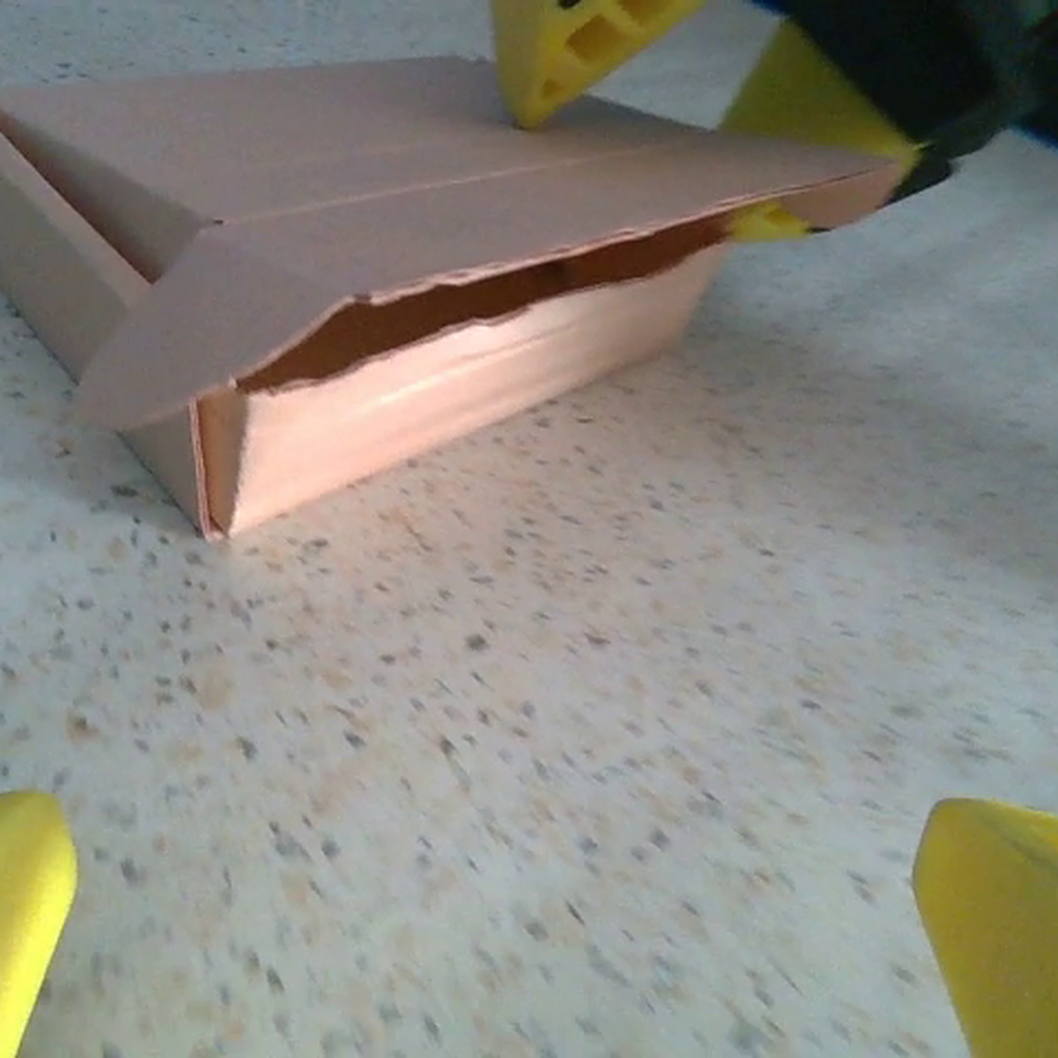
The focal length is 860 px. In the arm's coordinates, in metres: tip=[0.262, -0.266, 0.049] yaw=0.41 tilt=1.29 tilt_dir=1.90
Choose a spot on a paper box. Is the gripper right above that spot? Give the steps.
Paper box: pixel (351, 287)
Where the gripper would land: (422, 968)
Gap right in the image ≈ -0.026 m
Gap up in the image ≈ 0.054 m
Image right, in the arm's axes = (cos(yaw), sin(yaw)) = (cos(0.41), sin(0.41)) = (0.917, 0.399)
Image up, in the arm's axes = (-sin(yaw), cos(yaw)) = (-0.399, 0.917)
Move = gap right × image right + gap up × image up = -0.026 × (0.917, 0.399) + 0.054 × (-0.399, 0.917) = (-0.045, 0.039) m
New position = tip + move = (0.262, -0.266) + (-0.045, 0.039) = (0.217, -0.227) m
Distance to move = √((-0.045)² + 0.039²) = 0.060 m
Lined up (within 0.02 m)? 0.060 ≥ 0.02, so no
